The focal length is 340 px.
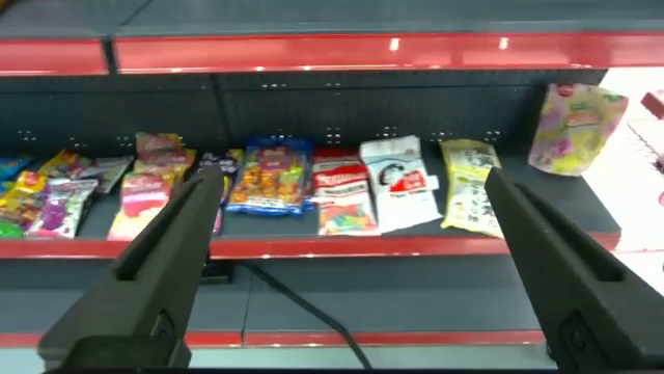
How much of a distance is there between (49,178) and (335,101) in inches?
27.23

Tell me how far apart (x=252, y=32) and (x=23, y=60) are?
0.919ft

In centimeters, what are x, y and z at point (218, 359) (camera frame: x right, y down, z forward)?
(-31.7, 46.6, 95.4)

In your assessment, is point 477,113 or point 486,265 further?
point 486,265

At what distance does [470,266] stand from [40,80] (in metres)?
1.22

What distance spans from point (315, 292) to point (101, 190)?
0.61 meters

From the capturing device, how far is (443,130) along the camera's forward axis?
2.762ft

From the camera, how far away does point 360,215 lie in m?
0.69

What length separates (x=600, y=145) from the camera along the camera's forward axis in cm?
75.4

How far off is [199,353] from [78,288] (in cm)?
45.1

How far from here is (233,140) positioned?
2.779ft

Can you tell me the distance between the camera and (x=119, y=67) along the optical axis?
15.72 inches

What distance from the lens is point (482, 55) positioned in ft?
1.28

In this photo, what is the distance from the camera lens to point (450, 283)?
1.02 meters

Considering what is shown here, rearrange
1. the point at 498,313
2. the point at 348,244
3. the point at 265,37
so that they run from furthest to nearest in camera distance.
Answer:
the point at 498,313 > the point at 348,244 > the point at 265,37

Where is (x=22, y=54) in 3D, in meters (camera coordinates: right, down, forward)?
(-0.366, -0.166, 0.402)

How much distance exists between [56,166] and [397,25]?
86.8 cm

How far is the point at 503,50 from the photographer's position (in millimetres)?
388

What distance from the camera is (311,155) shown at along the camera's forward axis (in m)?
0.82

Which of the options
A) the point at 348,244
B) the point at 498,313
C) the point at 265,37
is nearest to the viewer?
the point at 265,37

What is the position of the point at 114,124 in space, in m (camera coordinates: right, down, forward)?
(-0.524, -0.169, 0.819)

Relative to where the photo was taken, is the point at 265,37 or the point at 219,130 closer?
the point at 265,37

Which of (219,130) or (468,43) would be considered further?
(219,130)
